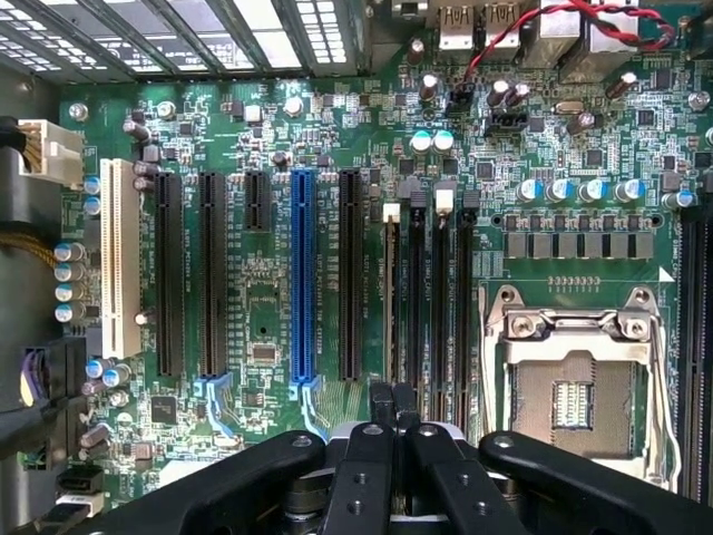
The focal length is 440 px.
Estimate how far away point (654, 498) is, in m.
0.080
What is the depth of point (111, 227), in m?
0.186
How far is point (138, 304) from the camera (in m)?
0.196
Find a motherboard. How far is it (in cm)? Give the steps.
Location: (293, 244)
Edge pixels: (58, 276), (680, 257)
Apparent size = sqrt((680 - 58)^2 + (276 - 257)^2) = 622 px
True size: about 27.0 cm
Distance = focal length * true size / apparent size = 440 * 27.0 / 622 = 19.1 cm
